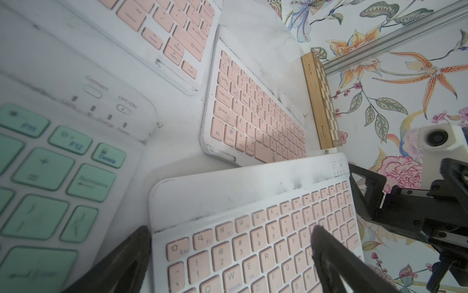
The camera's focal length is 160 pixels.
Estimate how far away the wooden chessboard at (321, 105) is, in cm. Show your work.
Actual size ≈ 23.7 cm
Endpoints: (310, 52), (331, 147)
Size in the image = √((331 - 310)² + (147 - 52)²) = 97 px
Depth = focal length · actual size / size in the image = 160 · 23.7 / 97 = 39.1 cm
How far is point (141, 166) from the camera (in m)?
0.101
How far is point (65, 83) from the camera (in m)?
0.080
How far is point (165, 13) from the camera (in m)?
0.131
